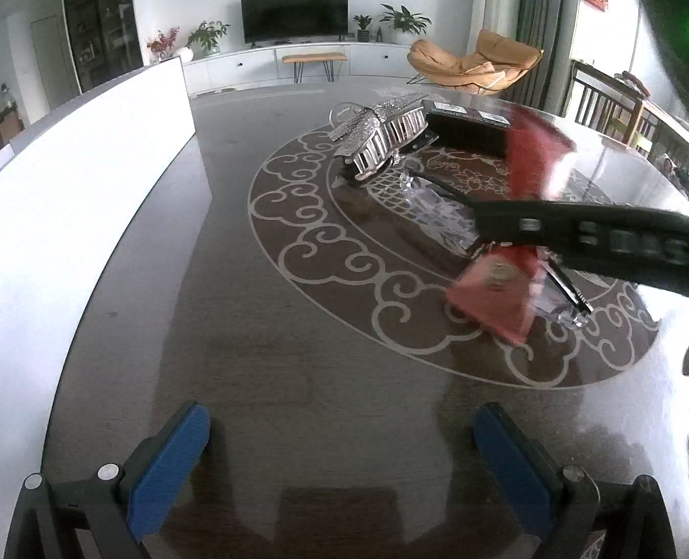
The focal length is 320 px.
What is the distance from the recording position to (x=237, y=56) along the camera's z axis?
205.8 cm

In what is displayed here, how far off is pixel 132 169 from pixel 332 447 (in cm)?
23.8

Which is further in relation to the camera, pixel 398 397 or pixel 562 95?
pixel 562 95

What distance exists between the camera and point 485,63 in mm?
1381

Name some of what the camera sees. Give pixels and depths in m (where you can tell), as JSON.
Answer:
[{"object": "white board", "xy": [66, 180]}, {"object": "television", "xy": [294, 14]}, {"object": "tan lounge chair", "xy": [476, 62], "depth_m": 1.510}]

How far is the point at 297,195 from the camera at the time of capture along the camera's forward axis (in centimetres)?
21.1

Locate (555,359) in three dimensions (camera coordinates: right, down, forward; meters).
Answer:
(0.104, 0.036, 0.128)

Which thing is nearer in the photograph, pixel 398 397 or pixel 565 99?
pixel 398 397

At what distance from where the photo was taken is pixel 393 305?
148mm

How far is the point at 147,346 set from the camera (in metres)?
0.13

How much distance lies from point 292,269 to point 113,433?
12.1 centimetres

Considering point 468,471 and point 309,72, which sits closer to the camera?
point 468,471

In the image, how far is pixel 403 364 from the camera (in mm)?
128

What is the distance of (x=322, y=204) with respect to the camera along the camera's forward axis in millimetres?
203

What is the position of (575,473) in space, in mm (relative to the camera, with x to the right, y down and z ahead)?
(63, 50, 56)

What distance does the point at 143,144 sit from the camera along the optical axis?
210mm

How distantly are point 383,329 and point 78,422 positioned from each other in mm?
156
